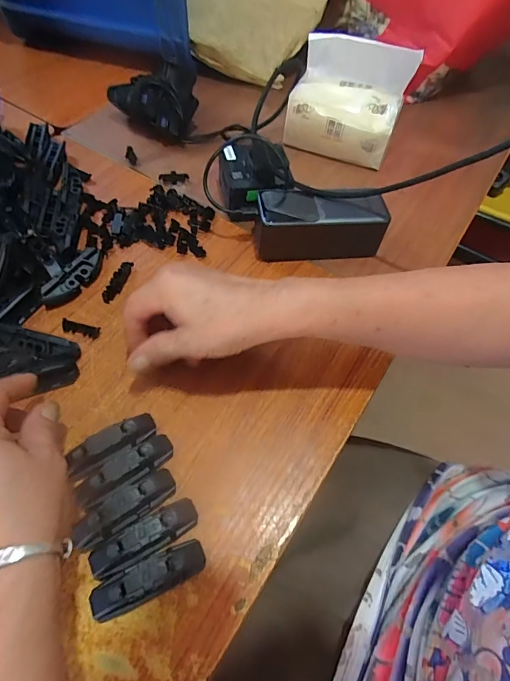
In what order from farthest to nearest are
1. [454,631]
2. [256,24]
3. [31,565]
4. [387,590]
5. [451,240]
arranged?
[256,24]
[451,240]
[387,590]
[454,631]
[31,565]

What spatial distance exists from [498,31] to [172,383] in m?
0.743

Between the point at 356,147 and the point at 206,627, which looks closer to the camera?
the point at 206,627

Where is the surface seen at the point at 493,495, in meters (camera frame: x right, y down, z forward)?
(0.218, 0.142, 0.364)

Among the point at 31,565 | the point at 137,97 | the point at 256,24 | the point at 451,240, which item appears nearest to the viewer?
the point at 31,565

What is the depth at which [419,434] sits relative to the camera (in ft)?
3.508

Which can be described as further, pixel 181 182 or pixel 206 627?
pixel 181 182

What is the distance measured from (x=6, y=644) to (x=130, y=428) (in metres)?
0.145

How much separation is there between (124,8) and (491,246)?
773 millimetres

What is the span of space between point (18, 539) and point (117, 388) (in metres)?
0.149

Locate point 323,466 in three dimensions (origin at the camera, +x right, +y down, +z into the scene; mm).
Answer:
(53, 97, 308)

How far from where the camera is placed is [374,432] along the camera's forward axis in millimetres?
1084

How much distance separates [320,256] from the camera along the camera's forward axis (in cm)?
42.0

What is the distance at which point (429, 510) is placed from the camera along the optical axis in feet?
1.237

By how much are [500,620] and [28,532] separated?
0.784 ft

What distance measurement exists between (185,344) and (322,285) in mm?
107

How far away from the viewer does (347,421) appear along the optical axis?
1.085ft

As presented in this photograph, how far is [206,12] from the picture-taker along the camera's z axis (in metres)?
0.573

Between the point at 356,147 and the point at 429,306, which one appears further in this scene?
the point at 356,147

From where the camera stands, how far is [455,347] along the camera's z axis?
28.6cm

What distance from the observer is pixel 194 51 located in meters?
0.607

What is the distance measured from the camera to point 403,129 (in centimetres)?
57.7

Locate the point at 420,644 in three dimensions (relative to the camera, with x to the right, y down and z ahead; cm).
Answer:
(12.0, 21.9, 28.7)
